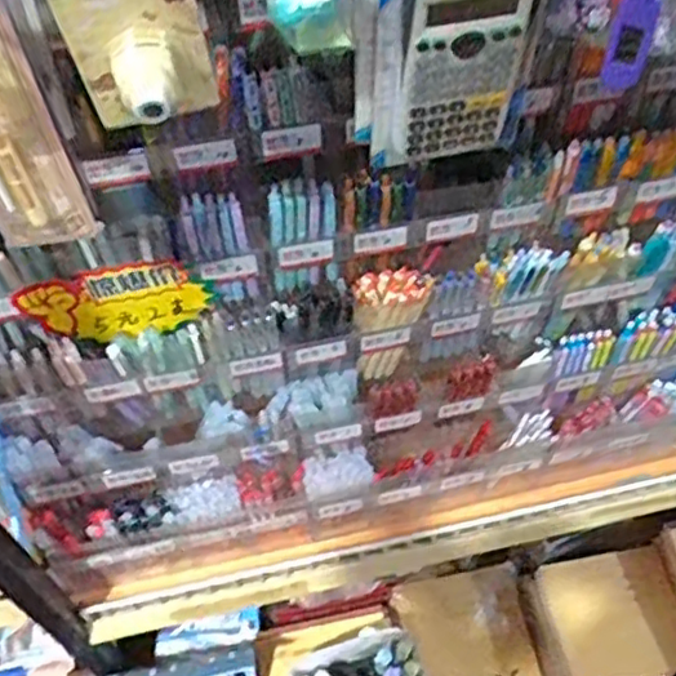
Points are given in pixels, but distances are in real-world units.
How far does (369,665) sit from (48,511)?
0.471 m

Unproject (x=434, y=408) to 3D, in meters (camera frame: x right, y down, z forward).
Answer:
(0.104, 0.076, 0.845)

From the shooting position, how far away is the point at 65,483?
0.794 meters

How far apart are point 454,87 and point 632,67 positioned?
10.2 cm

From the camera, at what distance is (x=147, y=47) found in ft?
1.338

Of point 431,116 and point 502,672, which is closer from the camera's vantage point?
point 431,116

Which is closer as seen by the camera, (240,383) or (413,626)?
(240,383)

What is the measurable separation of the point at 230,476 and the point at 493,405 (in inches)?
11.95

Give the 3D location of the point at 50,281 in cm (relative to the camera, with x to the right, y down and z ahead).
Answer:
(-24.4, -4.8, 67.1)

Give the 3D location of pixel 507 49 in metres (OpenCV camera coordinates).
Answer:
(0.100, -0.170, 0.455)

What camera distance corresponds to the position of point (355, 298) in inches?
29.50

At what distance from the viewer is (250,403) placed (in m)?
0.819

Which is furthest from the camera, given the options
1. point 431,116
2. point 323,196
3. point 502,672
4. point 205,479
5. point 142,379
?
point 502,672

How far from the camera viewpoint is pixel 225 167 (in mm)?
649

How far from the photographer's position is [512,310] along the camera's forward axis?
2.579ft

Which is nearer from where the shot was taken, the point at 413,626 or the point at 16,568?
the point at 16,568

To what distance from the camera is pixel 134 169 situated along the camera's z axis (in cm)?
64.4

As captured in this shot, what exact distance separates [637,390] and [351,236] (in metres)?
0.403

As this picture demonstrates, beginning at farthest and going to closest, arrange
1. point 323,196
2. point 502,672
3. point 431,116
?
point 502,672
point 323,196
point 431,116

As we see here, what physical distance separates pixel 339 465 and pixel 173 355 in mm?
230

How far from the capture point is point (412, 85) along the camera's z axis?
46.7cm

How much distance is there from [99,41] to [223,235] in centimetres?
28.3

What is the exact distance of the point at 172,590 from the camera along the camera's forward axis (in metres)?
0.919
